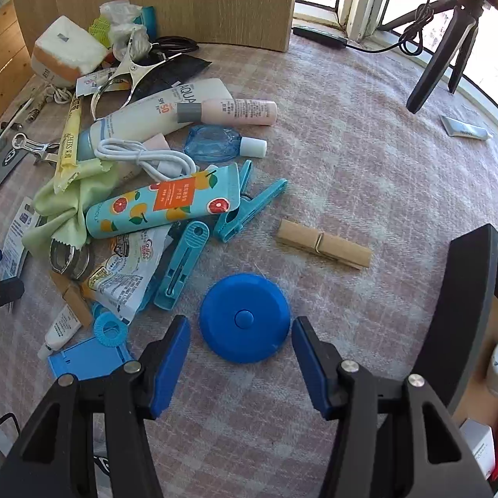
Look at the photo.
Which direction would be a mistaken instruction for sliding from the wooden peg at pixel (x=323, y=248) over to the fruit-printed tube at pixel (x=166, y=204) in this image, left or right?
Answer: right
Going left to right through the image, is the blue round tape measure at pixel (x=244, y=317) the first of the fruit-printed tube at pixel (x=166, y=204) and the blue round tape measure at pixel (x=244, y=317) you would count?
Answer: no
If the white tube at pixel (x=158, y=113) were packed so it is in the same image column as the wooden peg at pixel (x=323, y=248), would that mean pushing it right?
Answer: yes
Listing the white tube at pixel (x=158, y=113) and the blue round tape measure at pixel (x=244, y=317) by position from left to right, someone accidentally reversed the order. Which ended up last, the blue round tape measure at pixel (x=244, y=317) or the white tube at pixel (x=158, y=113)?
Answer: the white tube
